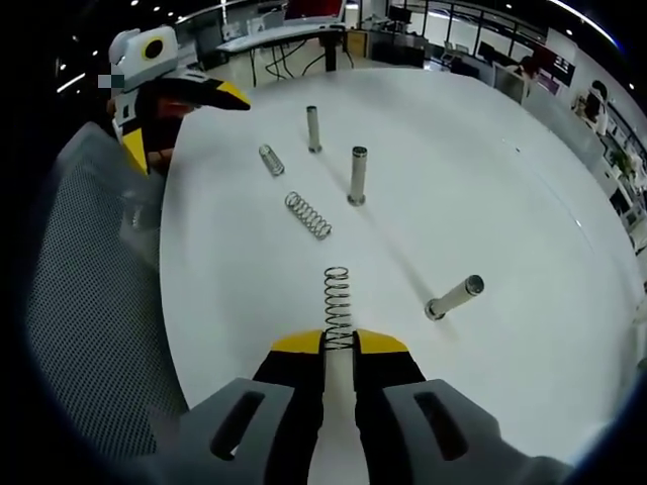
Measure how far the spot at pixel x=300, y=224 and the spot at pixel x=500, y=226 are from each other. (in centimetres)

21.2 centimetres

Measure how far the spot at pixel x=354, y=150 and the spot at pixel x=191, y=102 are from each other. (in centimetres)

20.0 centimetres

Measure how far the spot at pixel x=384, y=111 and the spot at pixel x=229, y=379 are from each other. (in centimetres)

40.9 centimetres

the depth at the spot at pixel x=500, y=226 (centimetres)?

18.1 centimetres

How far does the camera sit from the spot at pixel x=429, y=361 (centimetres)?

12.1 centimetres

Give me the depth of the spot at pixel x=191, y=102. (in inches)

6.7 inches

